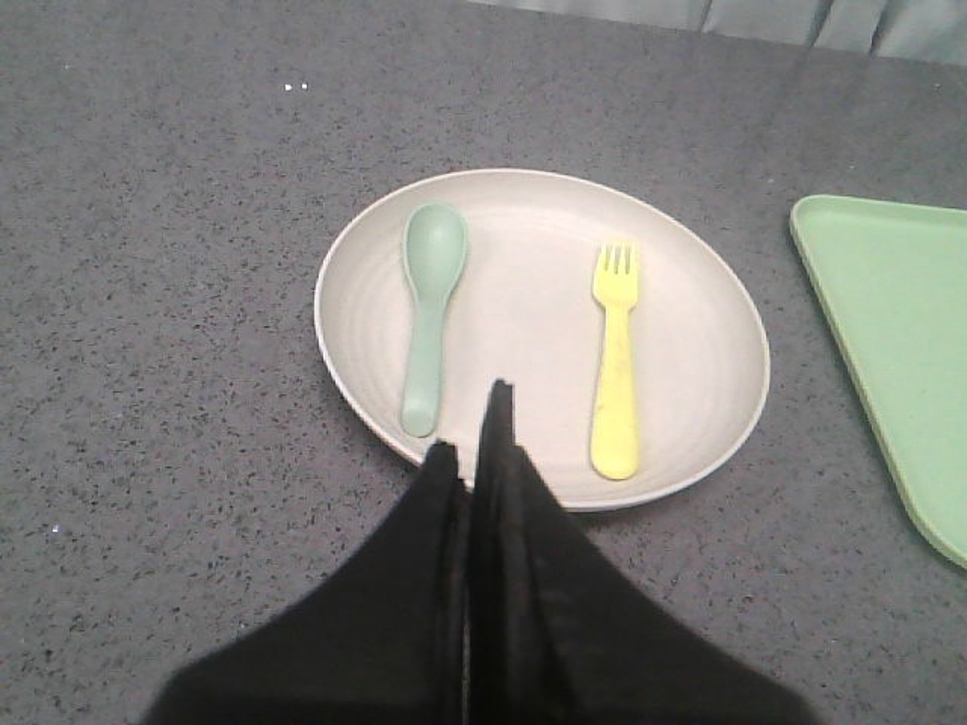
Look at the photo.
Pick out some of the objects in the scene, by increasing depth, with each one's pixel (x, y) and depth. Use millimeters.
1. yellow fork: [615, 428], 345 mm
2. beige plate: [525, 314], 406 mm
3. green spoon: [435, 234], 412 mm
4. green tray: [889, 280], 460 mm

